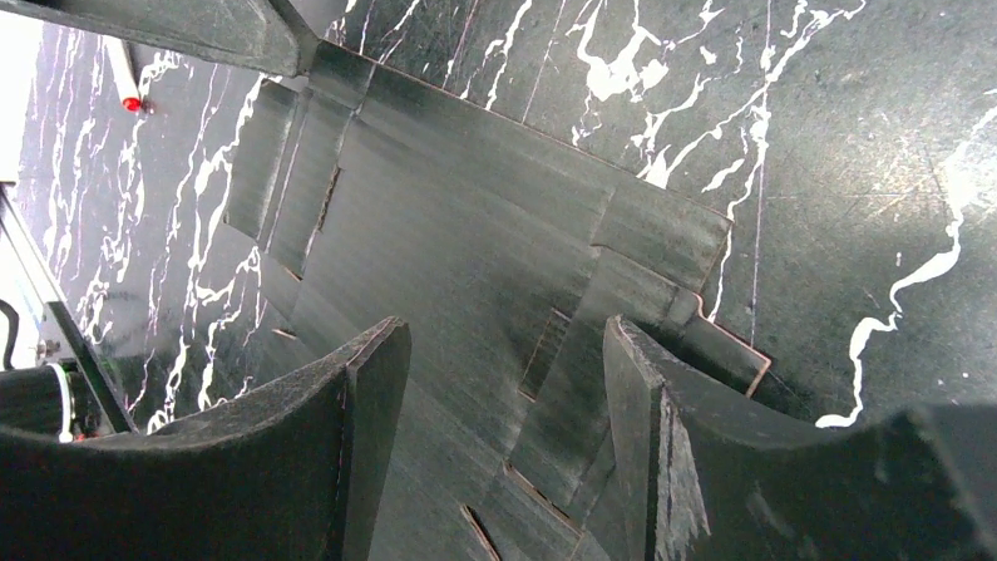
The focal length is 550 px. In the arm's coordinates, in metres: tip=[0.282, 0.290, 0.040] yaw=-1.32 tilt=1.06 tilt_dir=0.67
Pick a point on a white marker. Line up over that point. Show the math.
White marker: pixel (133, 87)
Spot straight below the gripper: (555, 324)
Error right in the picture ~ -0.320 m
Error up in the picture ~ 0.147 m
Picture right, in the arm's axes = (cos(yaw), sin(yaw)) = (cos(-1.32), sin(-1.32)) = (0.248, -0.969)
Picture up, in the arm's axes = (-sin(yaw), cos(yaw)) = (0.969, 0.248)
Move = error right * picture right + error up * picture up = -0.320 * (0.248, -0.969) + 0.147 * (0.969, 0.248) = (0.063, 0.347) m
Goal = tip + move = (0.282, 0.290) + (0.063, 0.347) = (0.345, 0.637) m
Length of the move = sqrt(0.063**2 + 0.347**2) = 0.353 m
Lined up before moving (within 0.02 m)? 0.353 >= 0.02, so no
